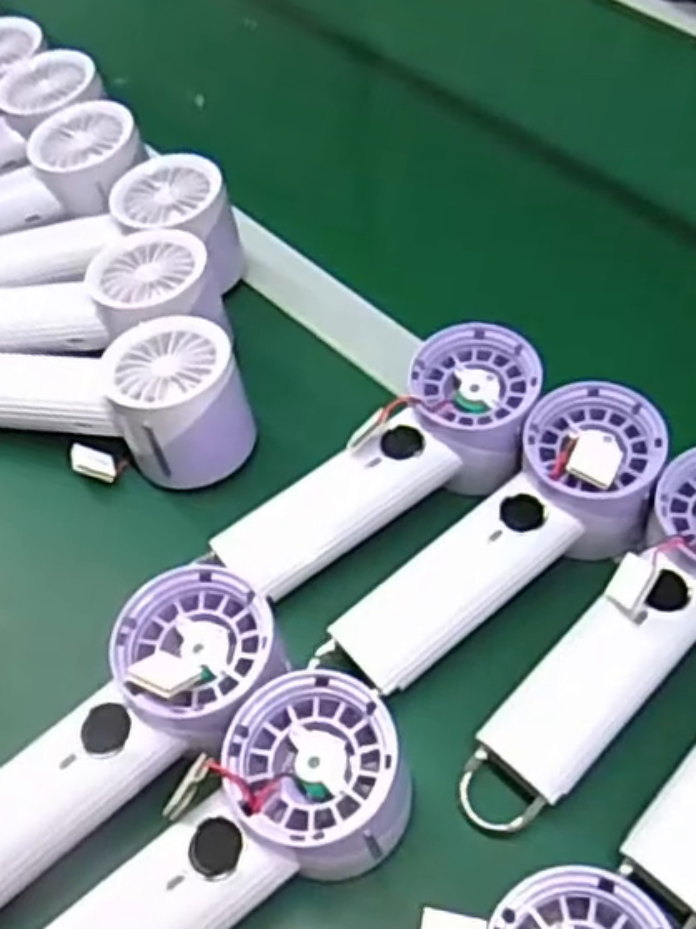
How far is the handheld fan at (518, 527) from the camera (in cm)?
44.6
